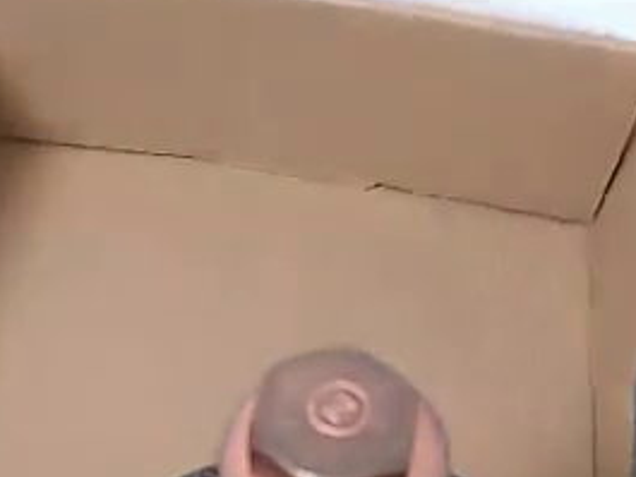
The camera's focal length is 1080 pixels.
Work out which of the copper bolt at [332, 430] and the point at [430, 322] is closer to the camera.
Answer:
Checking the copper bolt at [332, 430] against the point at [430, 322], the one with less depth is the copper bolt at [332, 430].
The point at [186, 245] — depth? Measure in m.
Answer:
The depth of the point at [186, 245] is 0.314 meters.
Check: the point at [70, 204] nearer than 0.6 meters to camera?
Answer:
Yes.
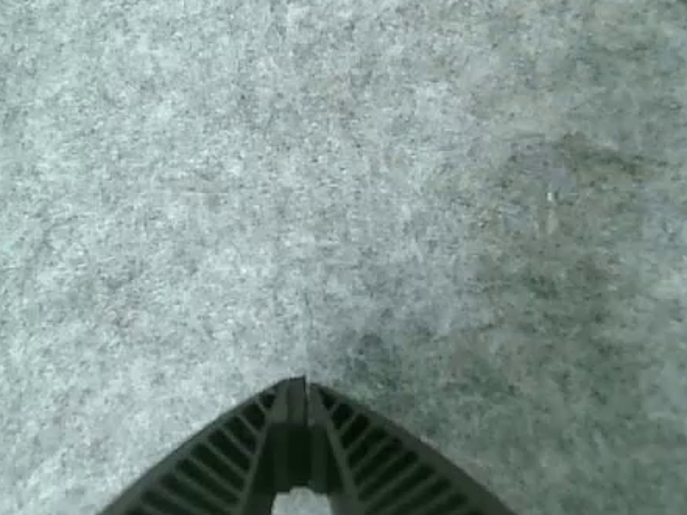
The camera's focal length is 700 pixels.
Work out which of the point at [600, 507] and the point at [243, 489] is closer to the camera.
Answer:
Checking the point at [600, 507] against the point at [243, 489], the one with less depth is the point at [243, 489].
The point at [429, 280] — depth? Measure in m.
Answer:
The depth of the point at [429, 280] is 0.153 meters.
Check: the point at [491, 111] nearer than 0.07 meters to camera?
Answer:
No.
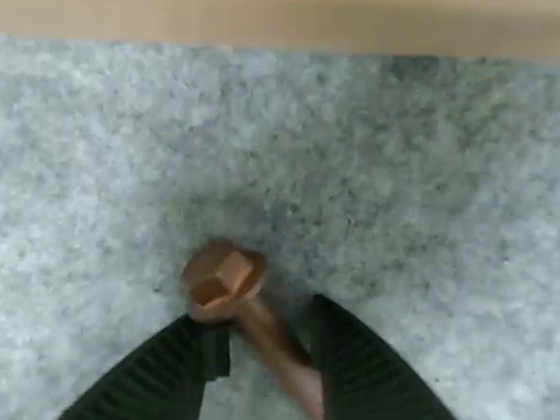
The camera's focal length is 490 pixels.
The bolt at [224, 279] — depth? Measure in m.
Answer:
The depth of the bolt at [224, 279] is 0.098 meters.
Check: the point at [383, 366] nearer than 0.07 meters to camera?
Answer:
No.
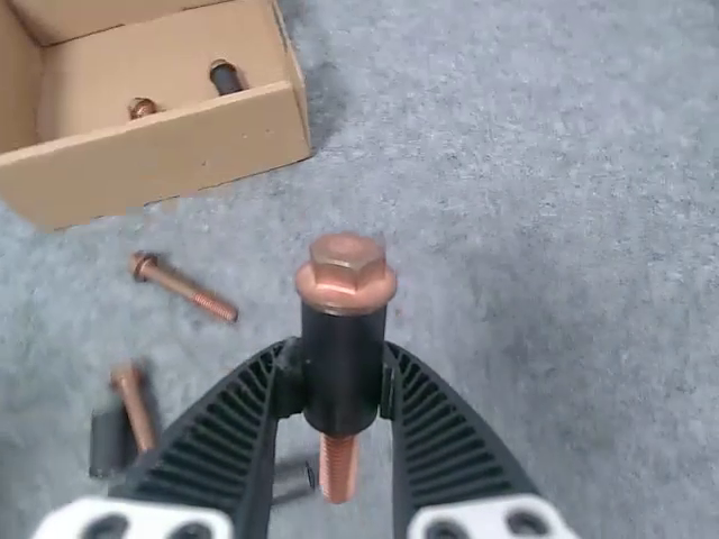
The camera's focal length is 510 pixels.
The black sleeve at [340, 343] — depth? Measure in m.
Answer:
The depth of the black sleeve at [340, 343] is 0.111 meters.
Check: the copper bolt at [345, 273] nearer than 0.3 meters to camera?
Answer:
Yes.
